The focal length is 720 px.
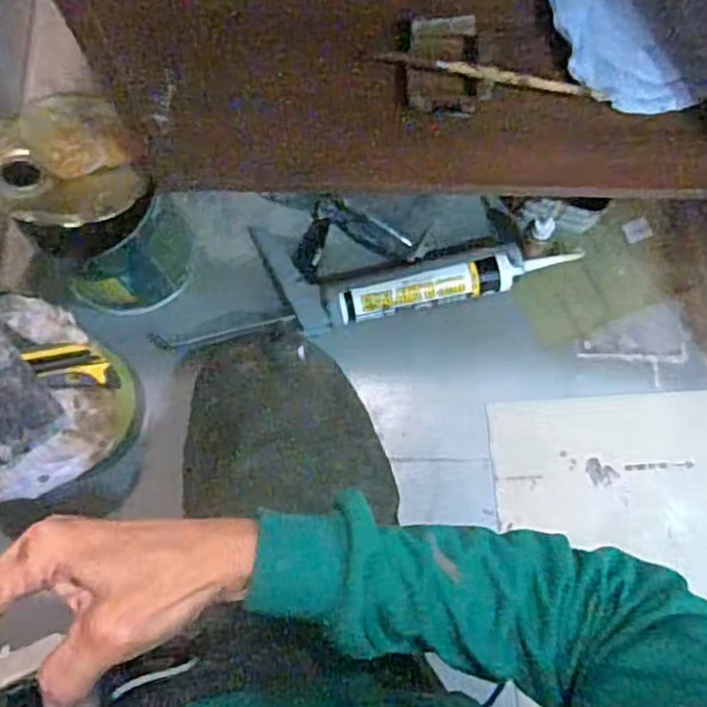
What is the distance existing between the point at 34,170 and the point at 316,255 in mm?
314

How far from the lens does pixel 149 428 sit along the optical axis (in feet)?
2.706

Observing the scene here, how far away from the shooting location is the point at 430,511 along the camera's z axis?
2.726 ft

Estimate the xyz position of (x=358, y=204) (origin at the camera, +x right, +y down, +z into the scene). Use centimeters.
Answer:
(0.6, -17.6, 84.4)

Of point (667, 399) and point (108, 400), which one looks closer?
point (108, 400)

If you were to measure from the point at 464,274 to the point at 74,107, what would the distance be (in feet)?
1.418

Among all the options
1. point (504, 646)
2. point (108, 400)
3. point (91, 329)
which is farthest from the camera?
point (91, 329)

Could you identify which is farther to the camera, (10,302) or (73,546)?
(10,302)

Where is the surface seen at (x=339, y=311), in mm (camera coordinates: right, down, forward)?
(-15, -46, 798)

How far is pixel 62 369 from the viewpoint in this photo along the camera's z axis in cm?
58.9

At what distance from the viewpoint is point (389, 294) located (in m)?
0.800

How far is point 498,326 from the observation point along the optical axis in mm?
832

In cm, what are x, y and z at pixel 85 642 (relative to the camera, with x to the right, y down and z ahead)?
(-11.3, 12.2, 30.3)

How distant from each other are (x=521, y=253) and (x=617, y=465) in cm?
26.4

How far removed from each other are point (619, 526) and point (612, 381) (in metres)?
0.165

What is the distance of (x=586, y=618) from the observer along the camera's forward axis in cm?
35.6

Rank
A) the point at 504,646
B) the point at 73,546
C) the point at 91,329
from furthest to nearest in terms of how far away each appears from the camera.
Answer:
the point at 91,329 > the point at 504,646 > the point at 73,546

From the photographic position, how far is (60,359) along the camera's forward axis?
1.932 feet

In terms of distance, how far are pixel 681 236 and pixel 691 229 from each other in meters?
0.015

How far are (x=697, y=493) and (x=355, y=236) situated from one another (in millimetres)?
484

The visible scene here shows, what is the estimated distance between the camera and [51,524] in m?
0.330

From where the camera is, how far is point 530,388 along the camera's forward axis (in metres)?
0.846

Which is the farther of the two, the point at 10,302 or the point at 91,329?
the point at 91,329
